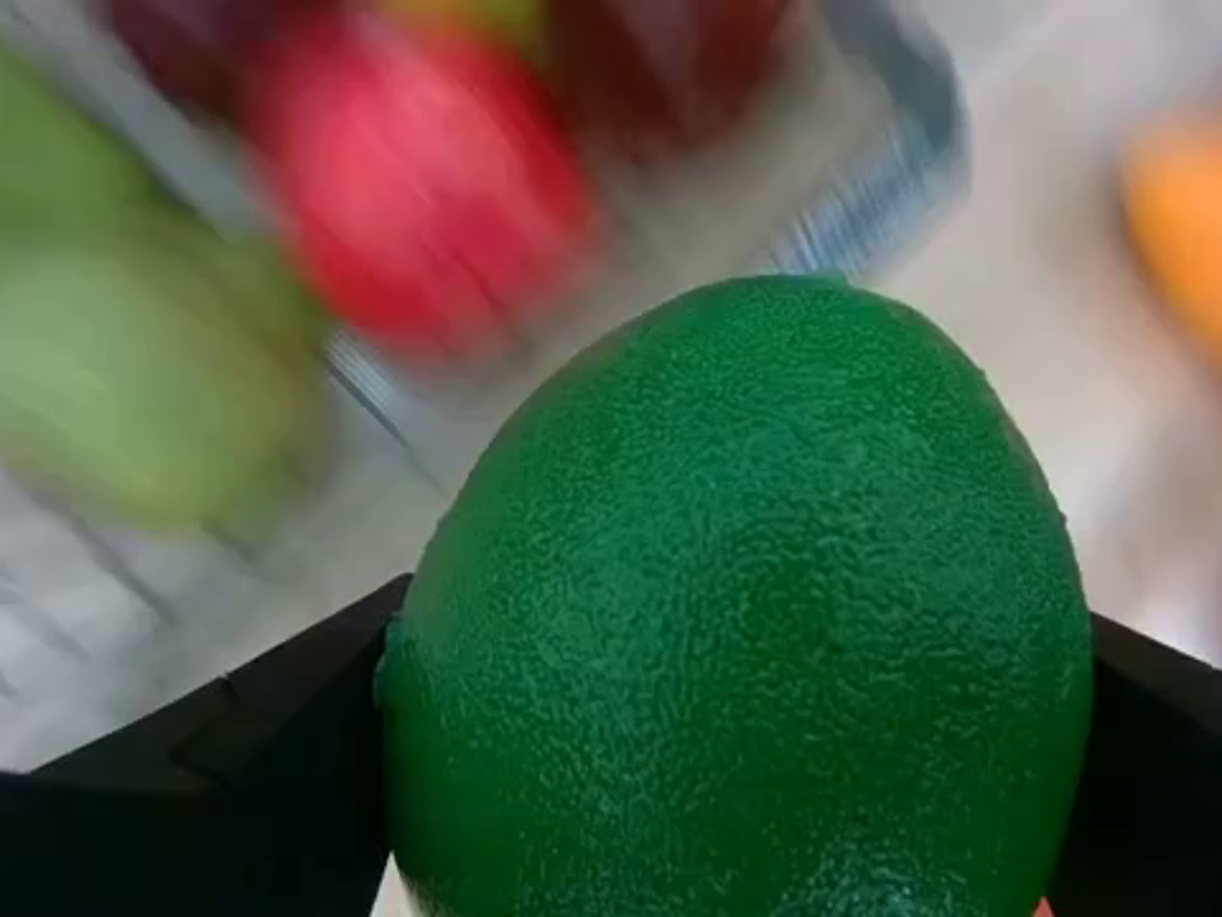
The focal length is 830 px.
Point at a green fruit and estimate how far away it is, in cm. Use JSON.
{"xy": [742, 612], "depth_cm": 6.5}
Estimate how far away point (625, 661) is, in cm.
6.6
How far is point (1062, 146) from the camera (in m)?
0.285
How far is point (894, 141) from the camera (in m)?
0.275
